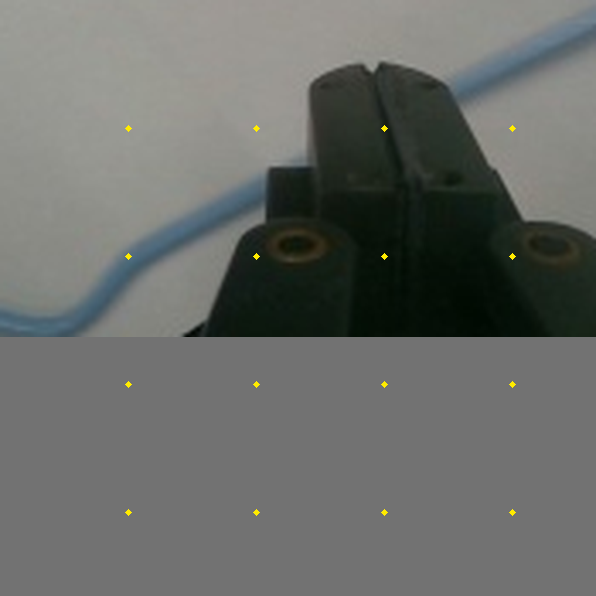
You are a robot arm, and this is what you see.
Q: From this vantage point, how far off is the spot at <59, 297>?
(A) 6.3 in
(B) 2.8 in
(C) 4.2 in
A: A
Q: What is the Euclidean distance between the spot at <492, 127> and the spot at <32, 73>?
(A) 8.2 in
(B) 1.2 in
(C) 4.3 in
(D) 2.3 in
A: C
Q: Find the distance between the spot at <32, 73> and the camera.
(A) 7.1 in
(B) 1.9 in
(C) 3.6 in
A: A
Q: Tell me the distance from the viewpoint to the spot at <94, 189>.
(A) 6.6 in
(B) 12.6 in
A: A
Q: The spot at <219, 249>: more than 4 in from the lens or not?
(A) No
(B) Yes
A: B
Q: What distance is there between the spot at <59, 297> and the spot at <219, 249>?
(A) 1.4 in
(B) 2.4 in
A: A
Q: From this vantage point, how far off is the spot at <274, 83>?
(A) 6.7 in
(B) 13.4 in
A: A
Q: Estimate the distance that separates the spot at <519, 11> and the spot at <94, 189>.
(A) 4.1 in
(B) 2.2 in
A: A
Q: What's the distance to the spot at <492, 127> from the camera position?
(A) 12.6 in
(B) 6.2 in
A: B
